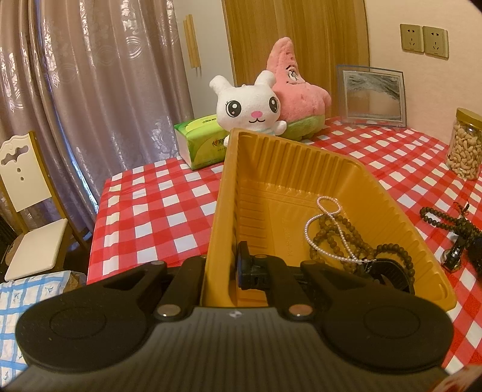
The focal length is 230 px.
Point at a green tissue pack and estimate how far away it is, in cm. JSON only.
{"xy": [199, 138], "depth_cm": 42.8}
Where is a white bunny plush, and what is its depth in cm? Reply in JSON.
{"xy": [251, 108], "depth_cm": 37.6}
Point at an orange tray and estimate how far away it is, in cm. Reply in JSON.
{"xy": [273, 180], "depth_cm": 31.2}
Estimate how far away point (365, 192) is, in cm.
26.2
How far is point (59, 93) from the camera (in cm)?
93.4
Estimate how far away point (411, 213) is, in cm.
27.0
